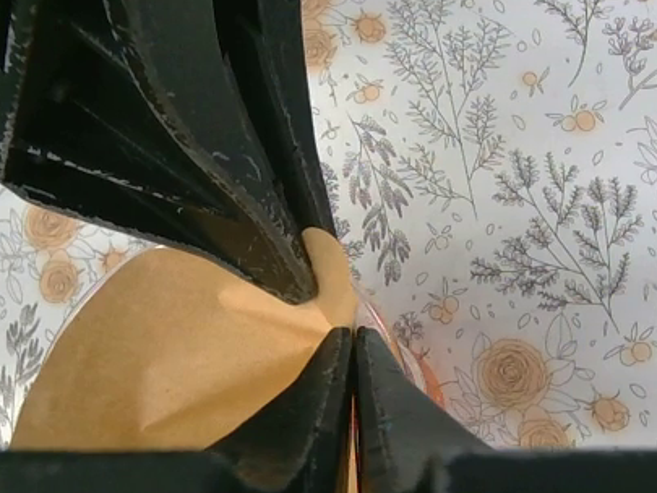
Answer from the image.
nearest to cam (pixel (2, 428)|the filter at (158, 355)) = the filter at (158, 355)
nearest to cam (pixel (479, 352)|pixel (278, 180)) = pixel (278, 180)
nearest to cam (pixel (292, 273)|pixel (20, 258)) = pixel (292, 273)
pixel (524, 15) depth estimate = 15.6 inches
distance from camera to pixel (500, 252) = 14.4 inches
